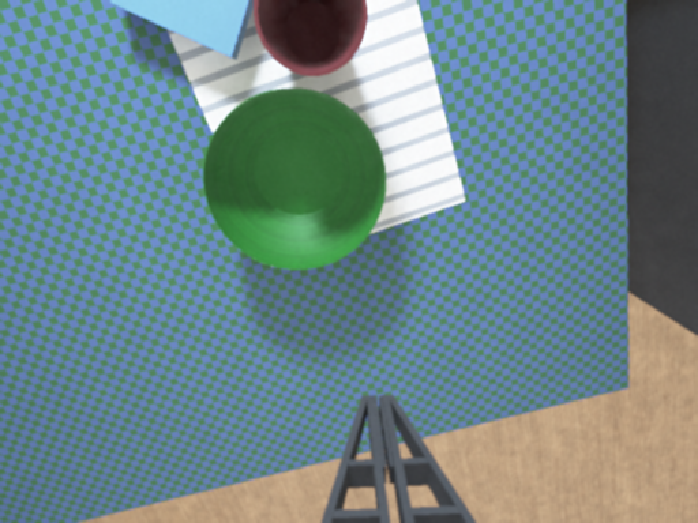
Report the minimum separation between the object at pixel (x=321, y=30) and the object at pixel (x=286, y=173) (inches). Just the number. 0.5
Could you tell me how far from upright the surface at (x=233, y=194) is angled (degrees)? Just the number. 38
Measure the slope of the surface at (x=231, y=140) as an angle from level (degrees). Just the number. 57
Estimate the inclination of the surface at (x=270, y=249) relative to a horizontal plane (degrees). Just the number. 66
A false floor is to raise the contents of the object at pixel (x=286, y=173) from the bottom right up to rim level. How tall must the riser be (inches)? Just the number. 2.4
